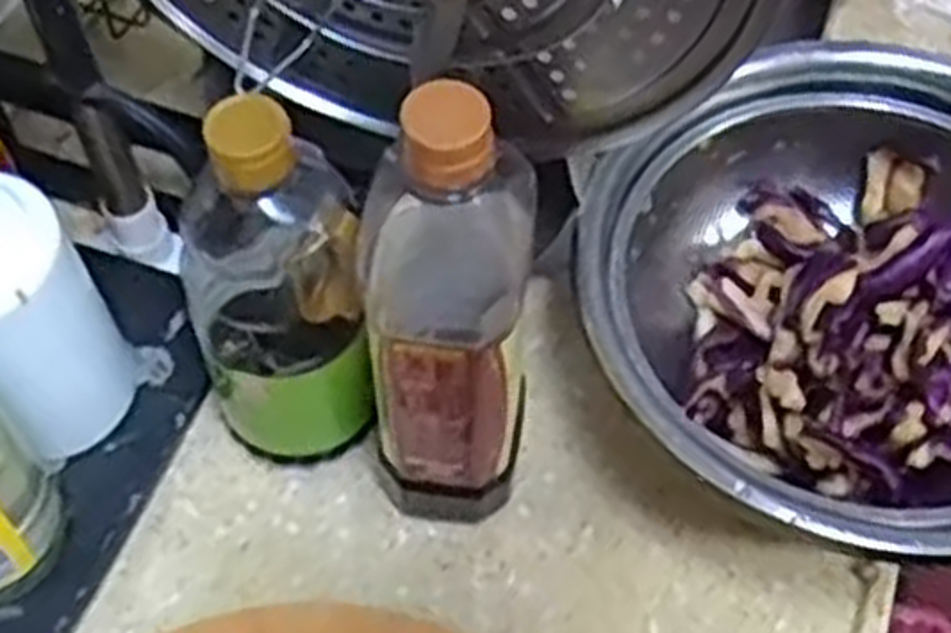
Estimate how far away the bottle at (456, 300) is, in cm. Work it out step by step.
Edge pixels: (453, 78), (425, 517)
Physical size ≈ 19.2 cm
Apparent size = sqrt((453 - 425)^2 + (517 - 78)^2) = 440 px
Focal length ≈ 1270 px
Distance from the camera = focal length * physical size / apparent size = 1270 * 19.2 / 440 = 55.4 cm
